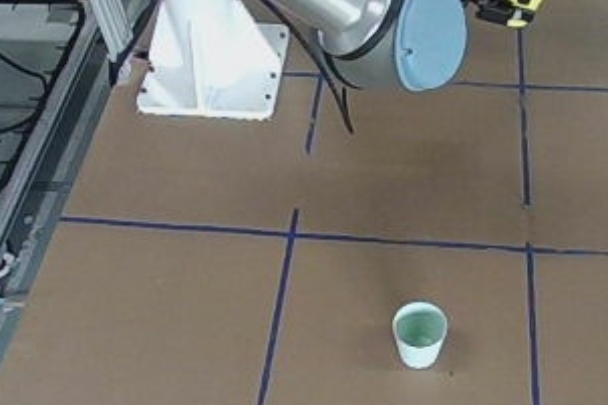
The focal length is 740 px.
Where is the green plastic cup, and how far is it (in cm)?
(419, 327), 112.2 cm
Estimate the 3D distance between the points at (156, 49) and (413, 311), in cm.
77.6
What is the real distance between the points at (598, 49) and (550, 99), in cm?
18.5
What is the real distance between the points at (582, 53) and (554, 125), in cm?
23.0
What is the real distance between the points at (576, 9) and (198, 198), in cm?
91.4
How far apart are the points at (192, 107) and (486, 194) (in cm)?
58.1
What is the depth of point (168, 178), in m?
1.32
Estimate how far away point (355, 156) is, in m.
1.35
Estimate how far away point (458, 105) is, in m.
1.43
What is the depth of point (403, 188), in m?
1.31
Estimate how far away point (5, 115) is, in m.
2.44
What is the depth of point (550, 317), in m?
1.16
